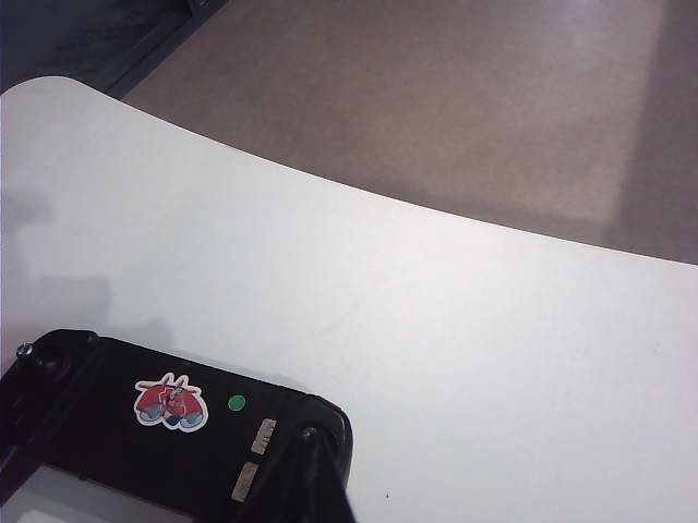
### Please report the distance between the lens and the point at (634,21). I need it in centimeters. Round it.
160

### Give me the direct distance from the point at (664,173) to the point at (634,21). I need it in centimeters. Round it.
63

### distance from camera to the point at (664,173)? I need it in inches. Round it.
51

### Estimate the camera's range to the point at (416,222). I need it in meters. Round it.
0.39

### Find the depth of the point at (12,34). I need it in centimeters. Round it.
134

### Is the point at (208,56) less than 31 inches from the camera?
nope

